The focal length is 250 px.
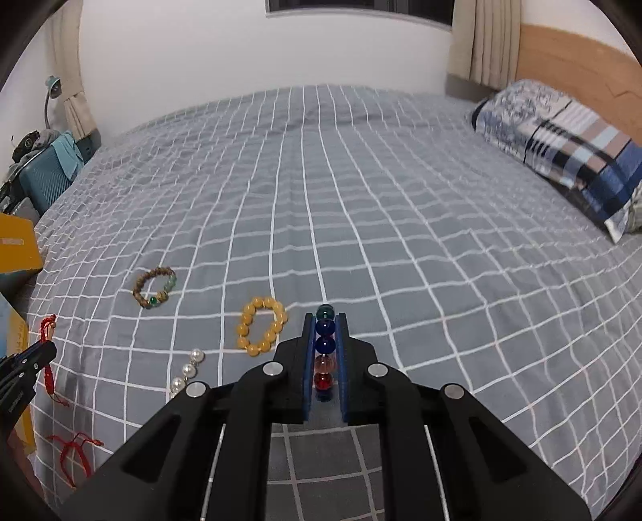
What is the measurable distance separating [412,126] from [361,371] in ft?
2.49

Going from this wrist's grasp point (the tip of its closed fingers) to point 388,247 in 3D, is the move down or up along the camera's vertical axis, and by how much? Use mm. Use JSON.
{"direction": "up", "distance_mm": 51}

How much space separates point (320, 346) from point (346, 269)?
132 millimetres

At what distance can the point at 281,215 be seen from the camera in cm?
31.7

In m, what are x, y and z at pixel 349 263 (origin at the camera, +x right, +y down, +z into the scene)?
(0.021, 0.002, 0.248)

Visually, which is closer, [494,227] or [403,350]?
[403,350]

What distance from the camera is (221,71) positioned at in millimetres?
716

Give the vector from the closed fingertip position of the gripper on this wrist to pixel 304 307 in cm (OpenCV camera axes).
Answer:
(-2.2, 0.4, 8.4)

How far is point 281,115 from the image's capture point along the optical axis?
663 mm

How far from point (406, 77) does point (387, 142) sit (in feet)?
2.00

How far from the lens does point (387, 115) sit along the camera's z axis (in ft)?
2.20

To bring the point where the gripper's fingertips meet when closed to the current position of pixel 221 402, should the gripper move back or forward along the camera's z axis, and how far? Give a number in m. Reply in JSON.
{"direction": "back", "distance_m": 0.064}

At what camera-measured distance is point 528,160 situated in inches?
18.28

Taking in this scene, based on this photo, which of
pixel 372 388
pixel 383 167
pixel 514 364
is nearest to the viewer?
pixel 372 388

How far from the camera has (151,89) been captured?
26.56 inches

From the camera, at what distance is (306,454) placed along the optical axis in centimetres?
12.8

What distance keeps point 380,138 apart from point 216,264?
50.6 cm

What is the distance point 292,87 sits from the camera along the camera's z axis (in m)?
0.80

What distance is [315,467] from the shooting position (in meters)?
0.12

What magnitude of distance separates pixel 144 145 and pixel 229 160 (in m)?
0.50

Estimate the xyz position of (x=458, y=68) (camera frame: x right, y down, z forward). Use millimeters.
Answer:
(545, -804, 686)

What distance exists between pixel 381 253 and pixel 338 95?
0.76 metres

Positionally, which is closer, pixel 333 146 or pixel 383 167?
pixel 383 167

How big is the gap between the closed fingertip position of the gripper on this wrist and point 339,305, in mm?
86

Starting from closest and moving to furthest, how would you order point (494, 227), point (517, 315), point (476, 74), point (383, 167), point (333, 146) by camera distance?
point (517, 315)
point (494, 227)
point (383, 167)
point (333, 146)
point (476, 74)

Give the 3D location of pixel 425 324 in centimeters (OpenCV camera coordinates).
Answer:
(8.4, 5.4, 19.7)
